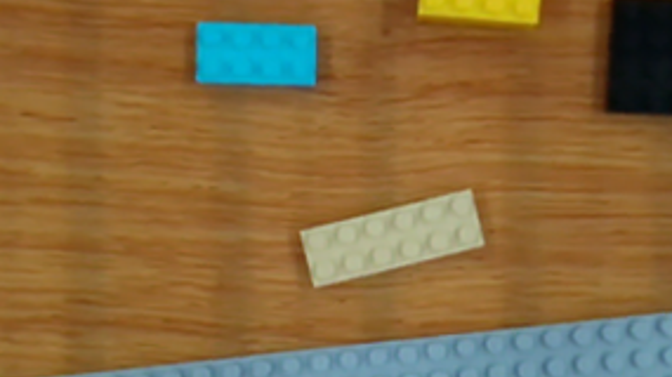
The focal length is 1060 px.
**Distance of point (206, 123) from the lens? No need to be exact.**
0.29 metres or so.

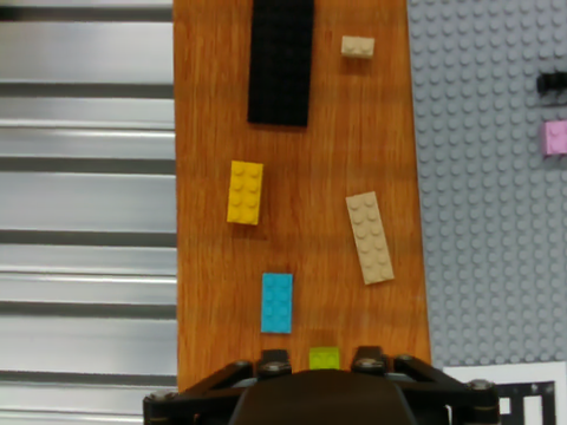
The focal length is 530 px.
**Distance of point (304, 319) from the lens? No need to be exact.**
0.30 metres or so.

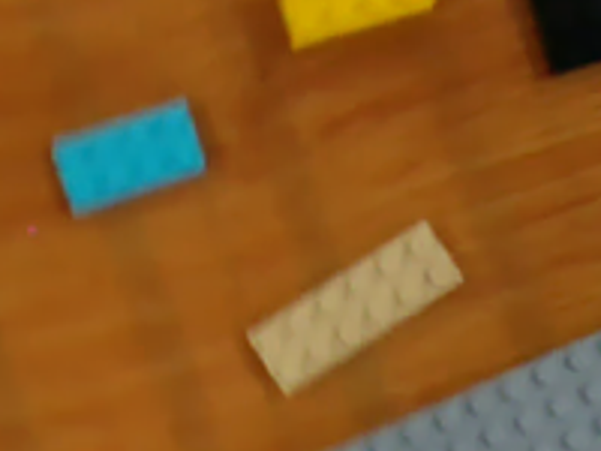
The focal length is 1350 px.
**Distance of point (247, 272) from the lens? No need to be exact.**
0.31 metres or so.

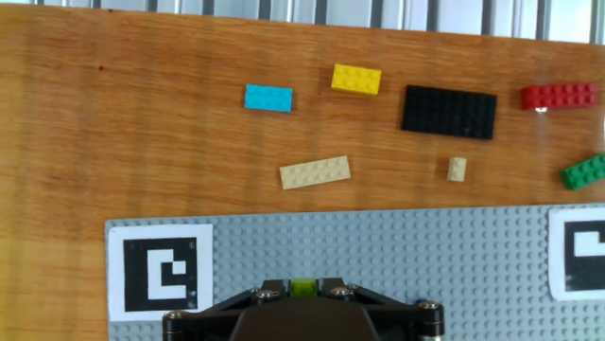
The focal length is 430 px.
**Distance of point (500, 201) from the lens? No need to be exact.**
0.31 metres or so.

